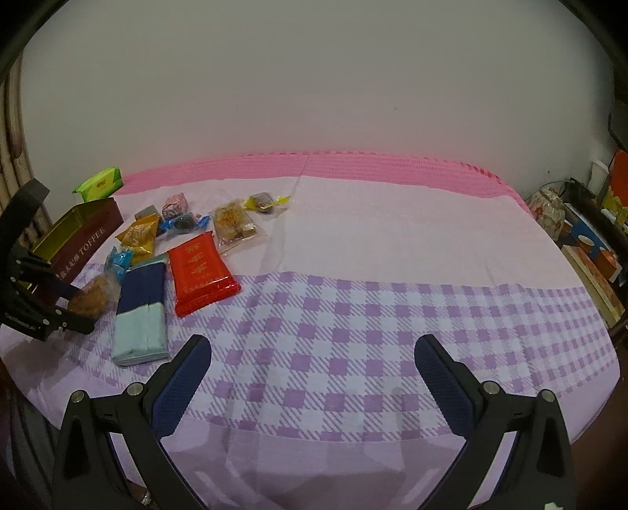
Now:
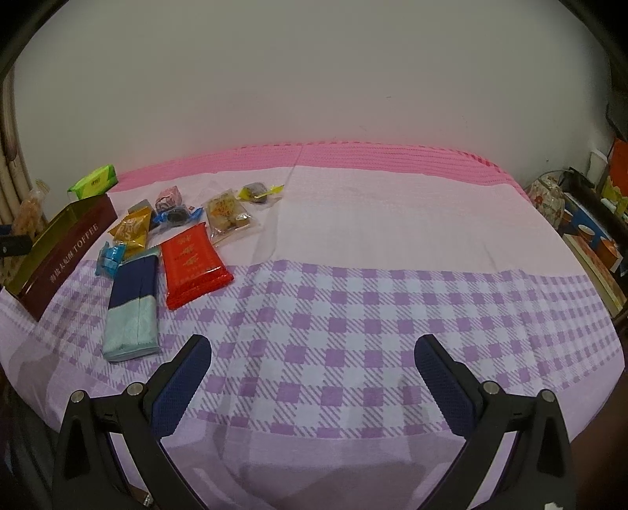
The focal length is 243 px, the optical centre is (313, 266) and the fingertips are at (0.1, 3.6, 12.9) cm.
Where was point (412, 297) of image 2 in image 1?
[412, 310]
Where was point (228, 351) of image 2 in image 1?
[236, 358]
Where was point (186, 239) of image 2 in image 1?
[194, 248]
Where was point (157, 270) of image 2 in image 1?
[165, 277]
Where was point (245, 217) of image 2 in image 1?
[252, 228]
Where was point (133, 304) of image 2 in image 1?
[142, 310]
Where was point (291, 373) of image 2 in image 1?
[296, 380]
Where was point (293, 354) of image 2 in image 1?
[298, 363]
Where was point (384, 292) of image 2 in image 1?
[386, 304]
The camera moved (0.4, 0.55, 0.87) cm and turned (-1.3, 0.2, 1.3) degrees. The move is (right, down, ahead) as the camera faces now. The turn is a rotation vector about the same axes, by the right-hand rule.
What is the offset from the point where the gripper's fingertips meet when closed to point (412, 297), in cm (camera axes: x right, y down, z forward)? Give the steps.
Match in image 1: (412, 310)
Lens distortion: small
With the camera's turn undone = (412, 310) rotated by (1.3, -0.2, -1.3) degrees = (412, 302)
Disparity in y = 302 - 297 = 5 px, too small to triangulate
Depth ≈ 18.2 cm
Right of the camera ≈ 7.9 cm
Down from the camera ≈ 2.5 cm
From the fingertips = (right, down, depth) - fingertips = (7.9, 2.5, 18.2) - (0.1, 3.6, 12.9) = (7.8, -1.1, 5.3) cm
If I closed now, would that point be between the fingertips? no
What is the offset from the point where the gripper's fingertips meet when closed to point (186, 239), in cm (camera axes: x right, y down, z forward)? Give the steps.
Match in image 1: (194, 248)
Lens distortion: too large to triangulate
Depth ≈ 22.6 cm
Right of the camera ≈ -13.2 cm
Down from the camera ≈ -2.8 cm
From the fingertips = (right, down, depth) - fingertips = (-13.2, -2.8, 22.6) - (0.1, 3.6, 12.9) = (-13.3, -6.4, 9.7) cm
If I closed now, would that point be between the fingertips? no
